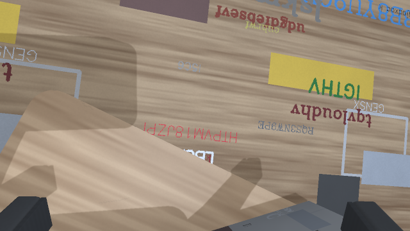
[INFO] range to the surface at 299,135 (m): 0.167
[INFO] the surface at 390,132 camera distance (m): 0.183
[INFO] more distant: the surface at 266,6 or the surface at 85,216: surface at 266,6
